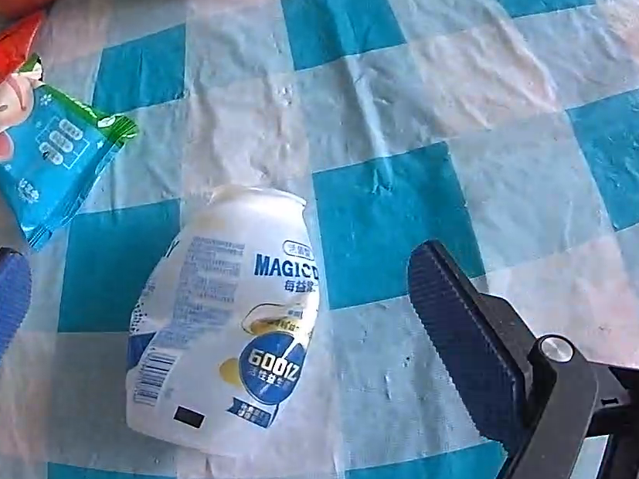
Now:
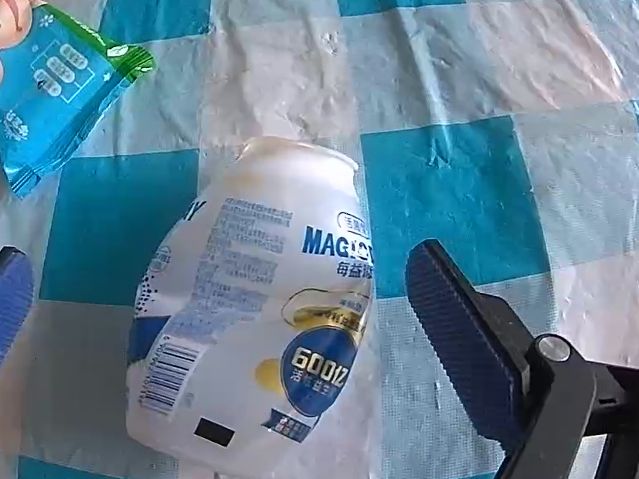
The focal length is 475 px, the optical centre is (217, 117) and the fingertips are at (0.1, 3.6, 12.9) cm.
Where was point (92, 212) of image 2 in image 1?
[96, 258]
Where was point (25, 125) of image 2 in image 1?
[36, 190]
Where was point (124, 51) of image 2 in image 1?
[112, 121]
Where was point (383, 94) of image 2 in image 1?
[331, 136]
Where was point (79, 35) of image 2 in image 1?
[74, 110]
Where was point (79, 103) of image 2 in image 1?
[78, 169]
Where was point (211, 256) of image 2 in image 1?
[185, 284]
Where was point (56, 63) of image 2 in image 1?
[57, 136]
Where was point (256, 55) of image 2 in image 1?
[224, 113]
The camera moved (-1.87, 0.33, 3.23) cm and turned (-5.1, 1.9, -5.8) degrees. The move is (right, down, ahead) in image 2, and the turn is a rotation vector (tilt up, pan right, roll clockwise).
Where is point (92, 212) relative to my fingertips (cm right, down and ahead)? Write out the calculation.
Same point in image 1: (96, 258)
Lens distortion: too large to triangulate
Depth ~ 16.3 cm
Right of the camera ~ -4.5 cm
Down from the camera ~ 3.4 cm
Offset = (right, down, depth) - fingertips = (-4.5, 3.4, 16.3) - (0.1, 3.6, 12.9) = (-4.6, -0.2, 3.4) cm
Would closing now pinch that exact spot? no
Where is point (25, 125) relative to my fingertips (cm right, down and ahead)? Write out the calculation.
Same point in image 1: (36, 190)
Lens distortion: too large to triangulate
Depth ~ 17.1 cm
Right of the camera ~ -7.3 cm
Down from the camera ~ 0.3 cm
Offset = (right, down, depth) - fingertips = (-7.3, 0.3, 17.1) - (0.1, 3.6, 12.9) = (-7.4, -3.3, 4.2) cm
Would closing now pinch that exact spot? no
